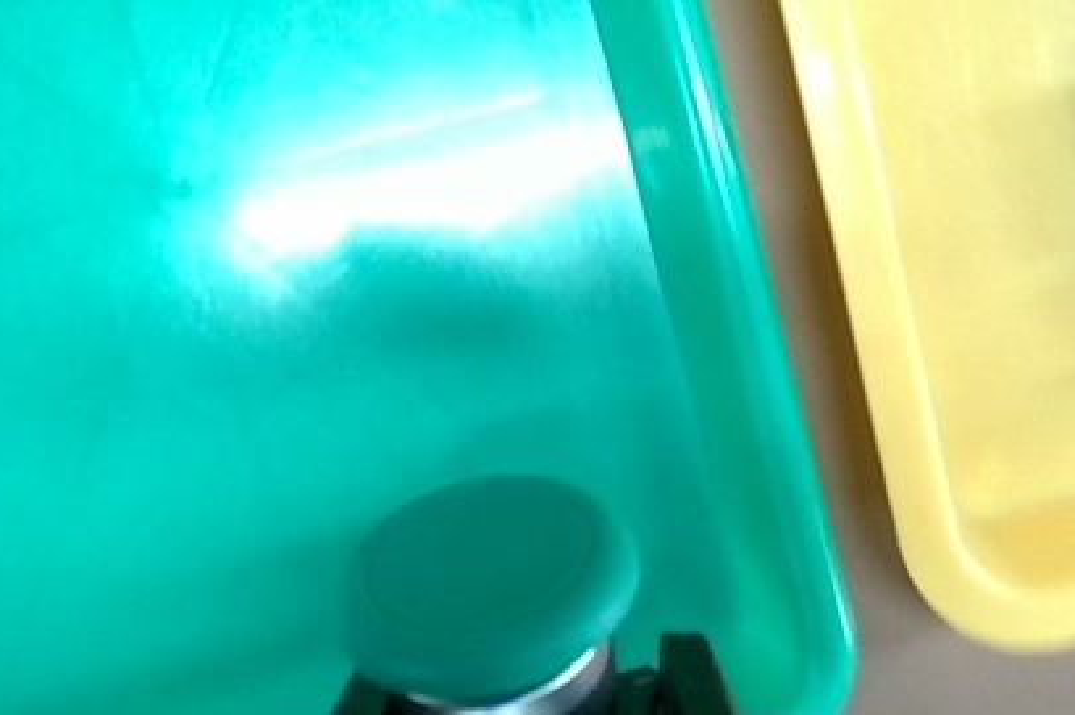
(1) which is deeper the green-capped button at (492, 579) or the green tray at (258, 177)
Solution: the green tray
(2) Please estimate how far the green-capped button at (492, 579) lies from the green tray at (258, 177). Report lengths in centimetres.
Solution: 14.2 centimetres
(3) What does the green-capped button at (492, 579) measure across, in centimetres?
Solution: 4.0 centimetres
